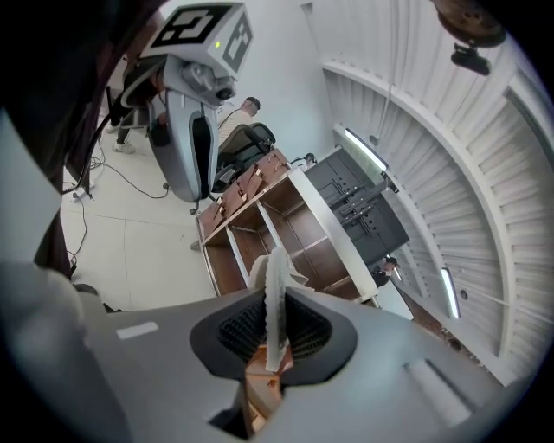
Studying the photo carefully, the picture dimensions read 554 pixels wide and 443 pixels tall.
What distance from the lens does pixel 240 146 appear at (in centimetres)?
100.5

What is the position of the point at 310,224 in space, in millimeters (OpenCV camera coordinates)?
(267, 16, 1042)

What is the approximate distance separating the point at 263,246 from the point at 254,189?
550 mm

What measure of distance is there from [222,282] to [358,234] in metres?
1.264

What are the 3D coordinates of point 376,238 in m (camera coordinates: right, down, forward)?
(0.922, 0.147, 1.050)

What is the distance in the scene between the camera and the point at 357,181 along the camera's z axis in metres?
1.148

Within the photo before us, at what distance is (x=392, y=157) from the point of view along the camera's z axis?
1949 millimetres

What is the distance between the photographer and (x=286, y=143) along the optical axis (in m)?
2.913

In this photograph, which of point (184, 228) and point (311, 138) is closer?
point (184, 228)

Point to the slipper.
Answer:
[275,285]

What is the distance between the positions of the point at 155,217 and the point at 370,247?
6.278ft

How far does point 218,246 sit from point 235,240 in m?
0.324

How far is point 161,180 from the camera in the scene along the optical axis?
3.492 feet

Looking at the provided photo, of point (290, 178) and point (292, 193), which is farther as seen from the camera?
point (292, 193)

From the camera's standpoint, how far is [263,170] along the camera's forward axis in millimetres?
810

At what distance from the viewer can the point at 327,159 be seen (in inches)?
51.95

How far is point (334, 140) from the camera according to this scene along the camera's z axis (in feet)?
11.590

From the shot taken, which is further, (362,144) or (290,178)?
(362,144)
